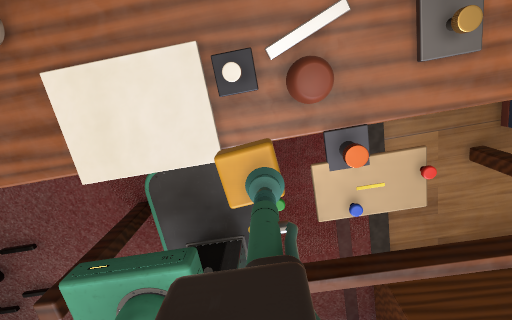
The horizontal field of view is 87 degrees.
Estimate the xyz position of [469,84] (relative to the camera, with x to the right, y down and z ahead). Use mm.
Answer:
(415, -147, 522)

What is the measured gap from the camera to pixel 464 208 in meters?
1.400

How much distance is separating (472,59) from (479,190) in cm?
118.1

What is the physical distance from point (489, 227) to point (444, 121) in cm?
65.9

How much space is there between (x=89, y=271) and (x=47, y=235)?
1.183 meters

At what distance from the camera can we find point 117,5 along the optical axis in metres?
0.501

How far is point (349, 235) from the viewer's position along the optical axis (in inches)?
56.06

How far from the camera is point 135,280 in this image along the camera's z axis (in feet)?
1.903

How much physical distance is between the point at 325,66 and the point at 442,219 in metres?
1.373

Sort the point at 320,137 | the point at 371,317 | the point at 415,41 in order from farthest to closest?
the point at 371,317
the point at 320,137
the point at 415,41

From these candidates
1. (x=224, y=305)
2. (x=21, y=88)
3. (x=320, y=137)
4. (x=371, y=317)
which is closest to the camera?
(x=224, y=305)

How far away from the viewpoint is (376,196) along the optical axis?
1.910ft

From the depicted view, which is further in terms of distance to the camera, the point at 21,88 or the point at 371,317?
the point at 371,317

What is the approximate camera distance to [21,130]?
57.5 centimetres

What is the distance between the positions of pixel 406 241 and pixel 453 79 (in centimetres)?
120.2

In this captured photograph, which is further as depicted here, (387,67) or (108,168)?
(108,168)

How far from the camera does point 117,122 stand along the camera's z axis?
551mm

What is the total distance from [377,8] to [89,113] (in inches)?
23.34

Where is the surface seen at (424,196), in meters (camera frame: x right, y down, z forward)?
(0.363, 0.079, 0.579)

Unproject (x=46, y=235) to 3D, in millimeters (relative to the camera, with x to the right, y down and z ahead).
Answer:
(-1162, 419, 1489)

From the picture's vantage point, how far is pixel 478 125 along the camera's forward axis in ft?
4.195

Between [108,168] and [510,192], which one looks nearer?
[108,168]

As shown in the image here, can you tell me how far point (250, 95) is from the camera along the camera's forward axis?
540mm
